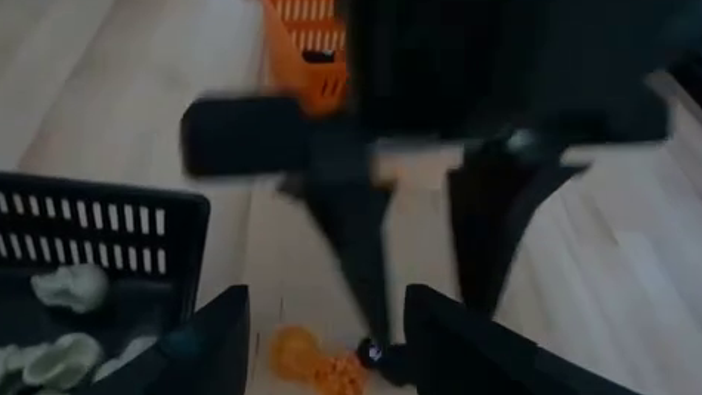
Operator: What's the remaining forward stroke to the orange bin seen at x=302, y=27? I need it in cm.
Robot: 32.3 cm.
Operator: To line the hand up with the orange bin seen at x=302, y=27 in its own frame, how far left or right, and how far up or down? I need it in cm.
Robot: Right: 0.7 cm / up: 6.7 cm.
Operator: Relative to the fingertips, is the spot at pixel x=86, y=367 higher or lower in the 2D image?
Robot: Lower.
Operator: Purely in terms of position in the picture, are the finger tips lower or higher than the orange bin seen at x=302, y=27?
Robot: Lower.
